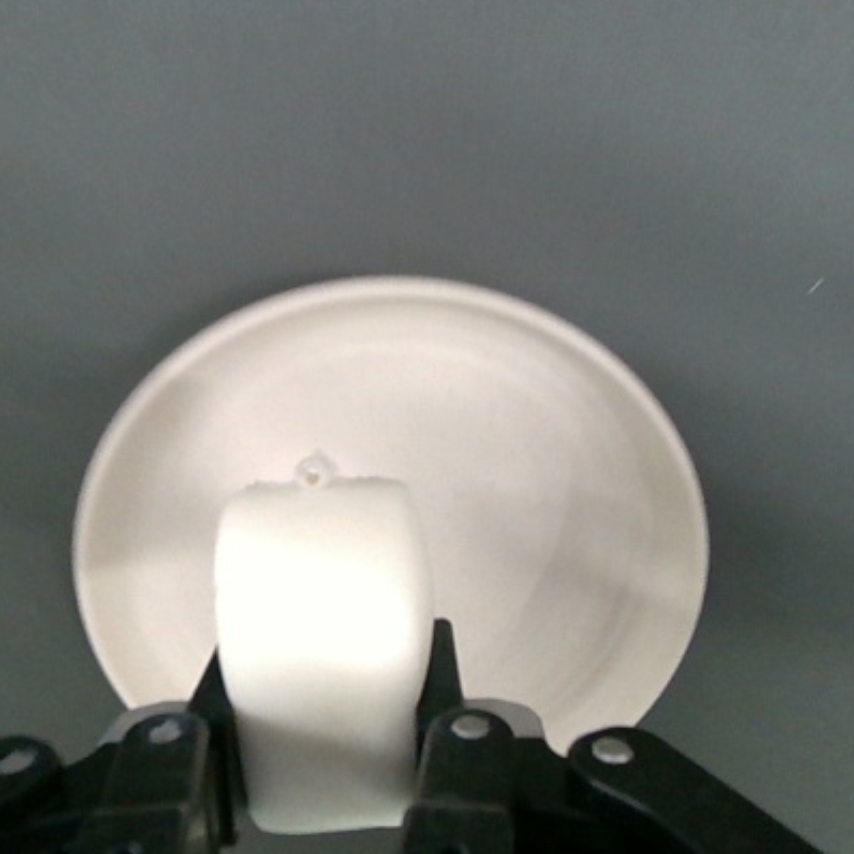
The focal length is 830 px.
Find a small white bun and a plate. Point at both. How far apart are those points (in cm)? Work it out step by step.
Small white bun: at (318, 629), depth ~ 13.1 cm
Plate: at (558, 488), depth ~ 27.4 cm
Offset across the image ~ 6.7 cm
Depth offset = 27.4 - 13.1 = 14.3 cm
Distance = sqrt(offset across the image**2 + depth offset**2) = sqrt(6.7**2 + 14.3**2) = 15.8 cm
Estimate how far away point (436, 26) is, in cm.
23.4
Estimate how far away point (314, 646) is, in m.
0.131
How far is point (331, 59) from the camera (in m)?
0.236
